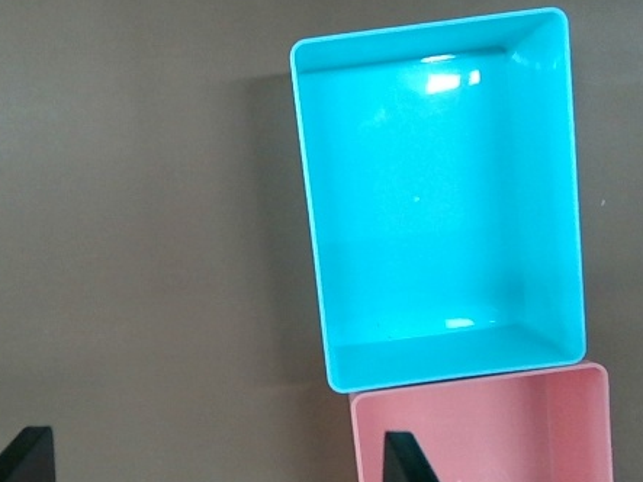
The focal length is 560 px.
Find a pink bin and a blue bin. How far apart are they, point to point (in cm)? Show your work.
Pink bin: at (520, 440), depth: about 61.8 cm
Blue bin: at (436, 127), depth: about 58.0 cm
Offset across the image: about 35.6 cm
Depth offset = 61.8 - 58.0 = 3.8 cm
Straight-line distance = sqrt(offset across the image^2 + depth offset^2) = sqrt(35.6^2 + 3.8^2) = 35.8 cm
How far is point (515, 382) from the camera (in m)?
0.610
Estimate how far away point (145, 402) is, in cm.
62.1
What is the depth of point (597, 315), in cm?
60.5
